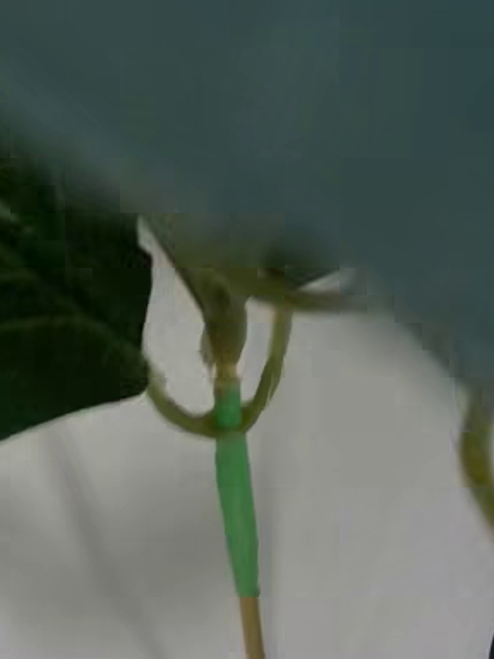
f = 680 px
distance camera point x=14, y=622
About 14.8 cm from the camera.

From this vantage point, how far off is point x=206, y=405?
13.9 cm.

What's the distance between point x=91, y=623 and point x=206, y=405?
Estimated: 5.9 cm.

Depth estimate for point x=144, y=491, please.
The camera is 14.3 cm from point x=144, y=491.

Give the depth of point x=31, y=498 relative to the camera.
Maybe 13.7 cm.

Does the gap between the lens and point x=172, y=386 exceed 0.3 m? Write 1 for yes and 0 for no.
0

